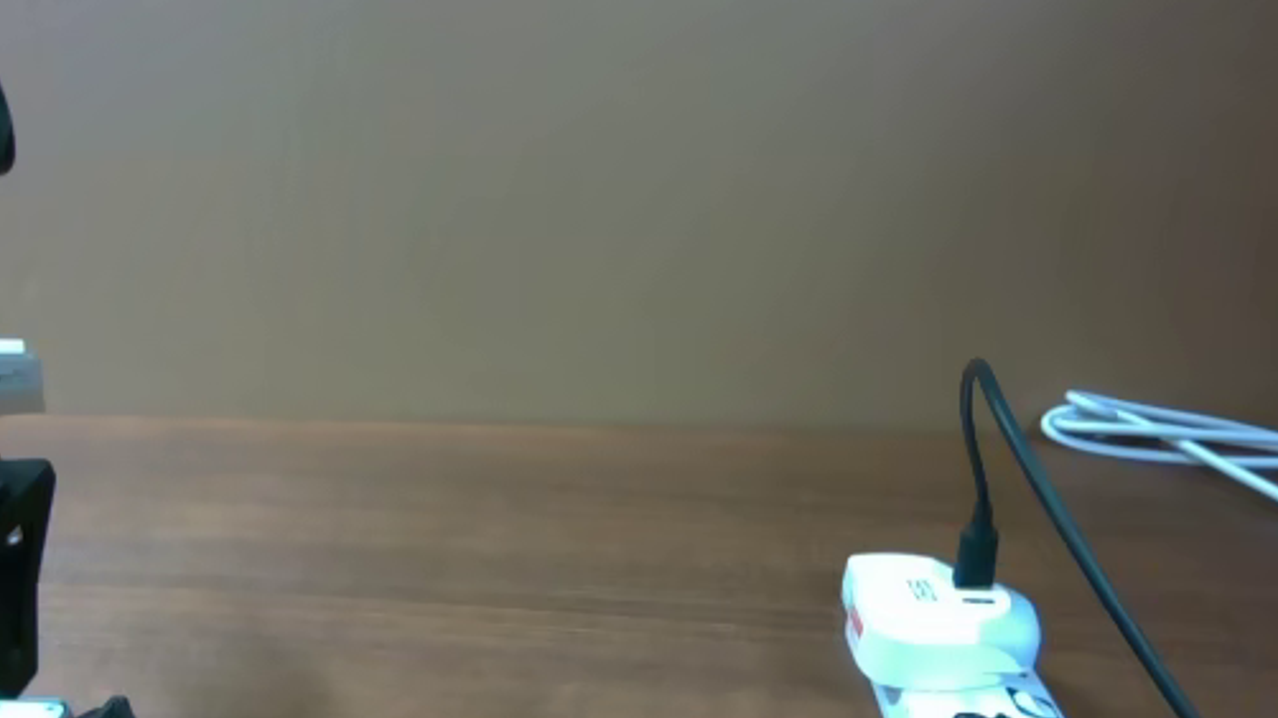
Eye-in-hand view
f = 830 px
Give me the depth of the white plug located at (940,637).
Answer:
32.7 centimeters
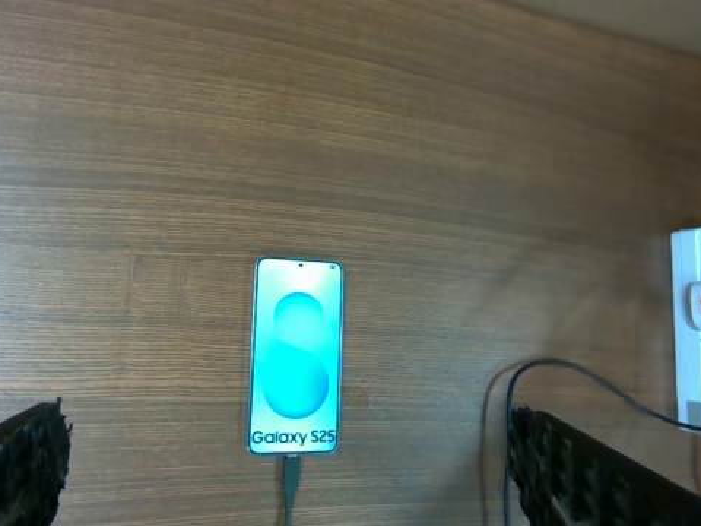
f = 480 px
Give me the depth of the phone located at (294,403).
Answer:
35.5 centimeters
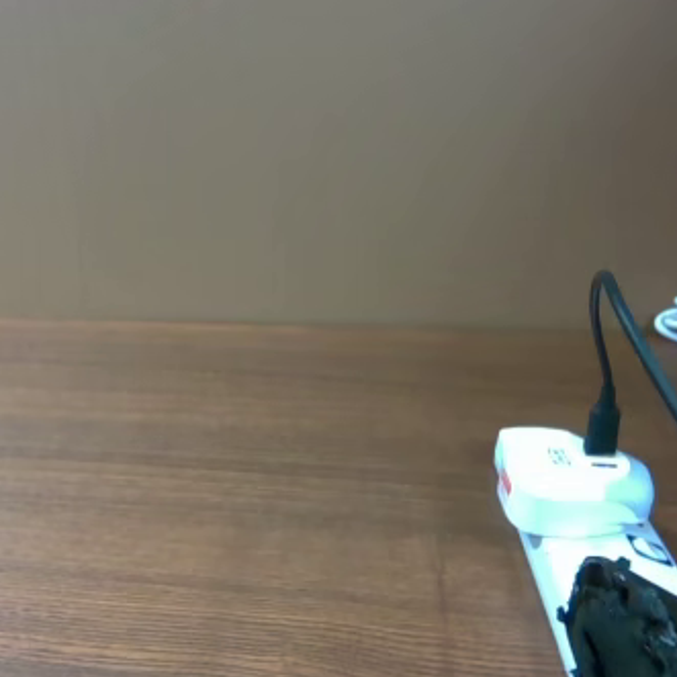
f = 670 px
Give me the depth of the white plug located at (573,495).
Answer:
32.7 centimeters
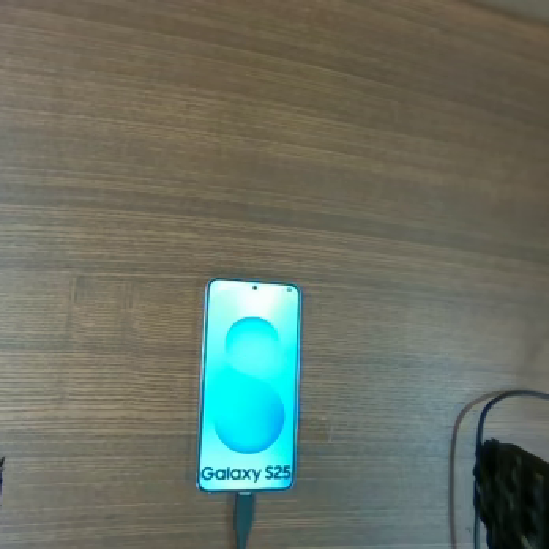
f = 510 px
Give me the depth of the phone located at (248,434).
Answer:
35.6 centimeters
